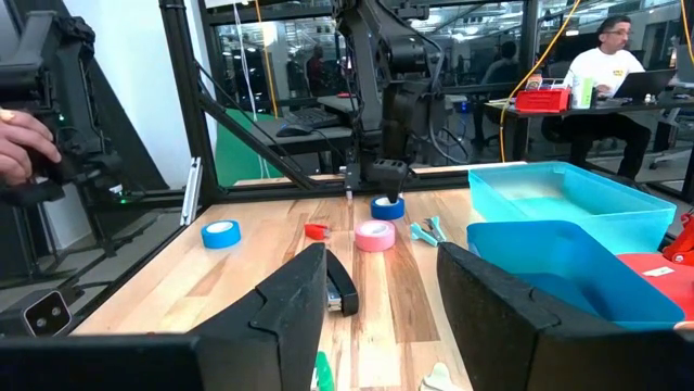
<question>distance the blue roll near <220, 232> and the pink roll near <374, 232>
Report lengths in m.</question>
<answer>I get 0.246 meters.</answer>
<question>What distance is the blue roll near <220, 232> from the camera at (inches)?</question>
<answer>The blue roll near <220, 232> sits about 22.1 inches away.</answer>
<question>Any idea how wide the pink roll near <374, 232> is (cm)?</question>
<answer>About 5.7 centimeters across.</answer>
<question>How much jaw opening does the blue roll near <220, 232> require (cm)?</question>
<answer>The blue roll near <220, 232>: about 5.9 centimeters.</answer>
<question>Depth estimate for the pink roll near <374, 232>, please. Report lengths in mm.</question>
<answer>Maybe 547 millimeters.</answer>
